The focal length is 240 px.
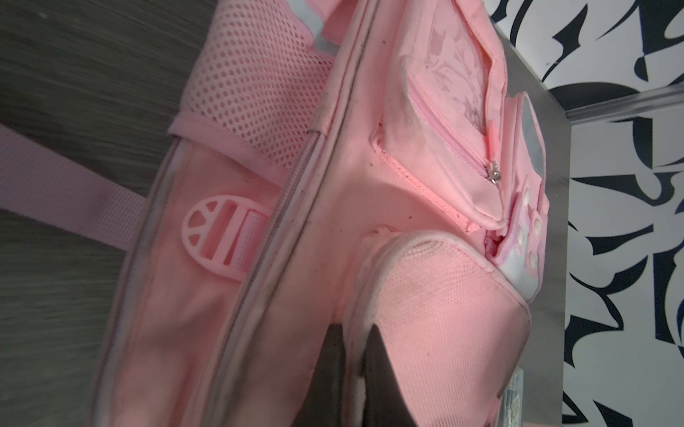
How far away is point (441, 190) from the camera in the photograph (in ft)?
0.47

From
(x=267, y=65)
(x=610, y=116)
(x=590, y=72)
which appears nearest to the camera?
(x=267, y=65)

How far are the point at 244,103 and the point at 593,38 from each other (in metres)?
0.62

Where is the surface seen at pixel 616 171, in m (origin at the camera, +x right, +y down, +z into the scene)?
(0.629, -0.074, 0.563)

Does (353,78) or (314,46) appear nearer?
(353,78)

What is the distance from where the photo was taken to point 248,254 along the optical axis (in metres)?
0.10

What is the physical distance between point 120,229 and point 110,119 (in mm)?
51

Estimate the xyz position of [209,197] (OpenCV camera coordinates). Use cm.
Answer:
(-5.5, -0.3, 9.4)

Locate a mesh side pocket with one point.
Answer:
(444,295)

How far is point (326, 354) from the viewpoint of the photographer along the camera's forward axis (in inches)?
2.96

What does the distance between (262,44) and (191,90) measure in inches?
1.51

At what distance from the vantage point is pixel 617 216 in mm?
553

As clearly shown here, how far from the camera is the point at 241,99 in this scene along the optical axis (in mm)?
103

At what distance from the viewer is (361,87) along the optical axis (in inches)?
4.10

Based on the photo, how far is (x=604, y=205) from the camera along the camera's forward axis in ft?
1.88

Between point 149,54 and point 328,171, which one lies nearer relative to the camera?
point 328,171

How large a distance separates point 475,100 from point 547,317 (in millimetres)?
508

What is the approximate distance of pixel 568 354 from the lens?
591 millimetres
